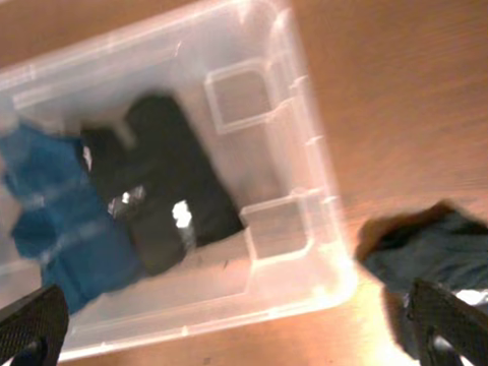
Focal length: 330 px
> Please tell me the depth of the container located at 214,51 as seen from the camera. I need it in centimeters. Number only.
37.1
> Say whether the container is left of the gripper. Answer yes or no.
Yes
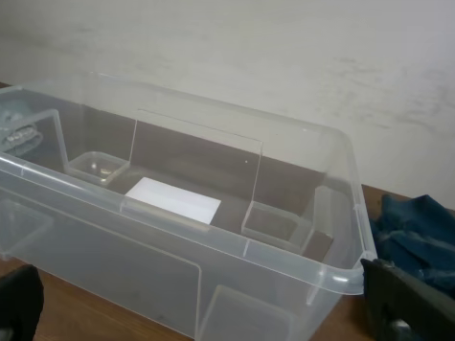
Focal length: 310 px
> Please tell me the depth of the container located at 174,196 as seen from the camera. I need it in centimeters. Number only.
44.3
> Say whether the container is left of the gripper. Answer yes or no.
Yes
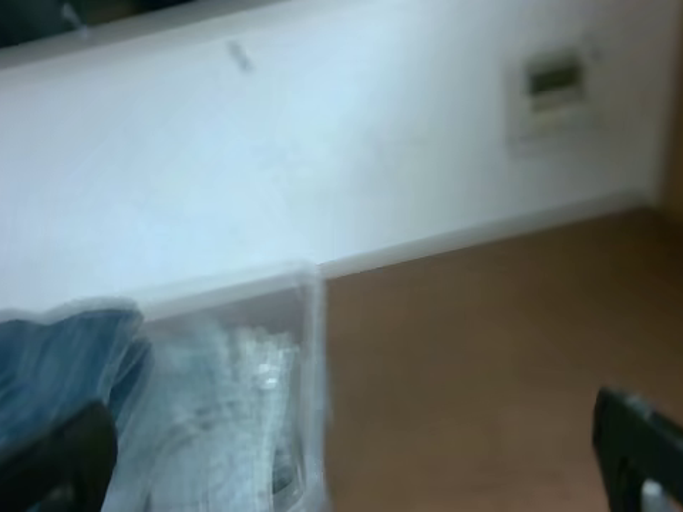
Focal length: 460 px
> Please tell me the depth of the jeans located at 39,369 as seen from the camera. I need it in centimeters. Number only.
42.0
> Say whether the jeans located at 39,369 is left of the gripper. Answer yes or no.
Yes
